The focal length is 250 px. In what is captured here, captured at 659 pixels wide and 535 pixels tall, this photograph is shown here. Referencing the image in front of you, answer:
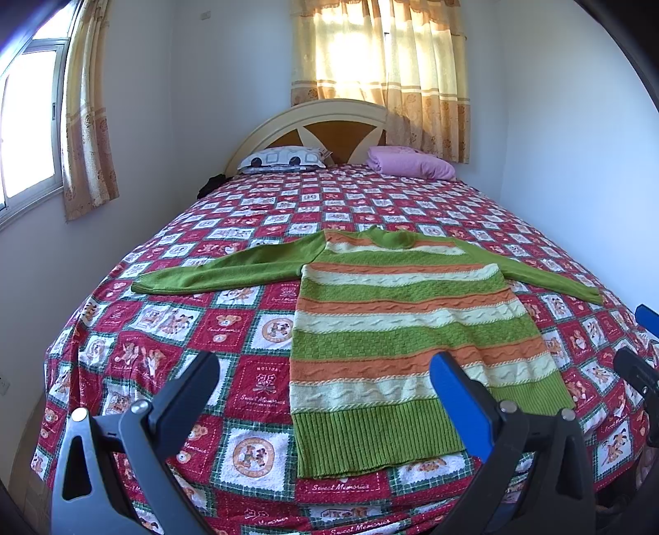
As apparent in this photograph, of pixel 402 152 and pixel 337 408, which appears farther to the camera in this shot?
pixel 402 152

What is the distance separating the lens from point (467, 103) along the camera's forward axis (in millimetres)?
1474

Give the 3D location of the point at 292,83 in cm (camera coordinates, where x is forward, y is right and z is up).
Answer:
(153.2, -23.3, 156.1)

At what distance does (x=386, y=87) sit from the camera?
150.9 centimetres

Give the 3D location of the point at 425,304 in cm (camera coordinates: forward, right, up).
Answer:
(40.1, 17.6, -4.1)

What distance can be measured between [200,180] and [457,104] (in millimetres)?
2369

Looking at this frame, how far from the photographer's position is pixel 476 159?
5.939 feet

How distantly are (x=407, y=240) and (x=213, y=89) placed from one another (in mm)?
2152

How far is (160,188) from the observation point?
1633 mm

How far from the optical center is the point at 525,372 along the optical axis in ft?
0.855

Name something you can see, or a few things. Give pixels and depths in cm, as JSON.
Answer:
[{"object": "sweater", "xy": [404, 329], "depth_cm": 35.0}]

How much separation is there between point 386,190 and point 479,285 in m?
0.804

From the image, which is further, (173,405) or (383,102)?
(383,102)

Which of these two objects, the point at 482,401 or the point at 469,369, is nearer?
the point at 482,401

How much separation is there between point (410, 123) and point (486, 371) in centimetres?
199.8

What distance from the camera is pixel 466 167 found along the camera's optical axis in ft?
6.092

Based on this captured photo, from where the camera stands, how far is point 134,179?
1.304 metres

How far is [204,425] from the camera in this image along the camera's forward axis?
251 mm
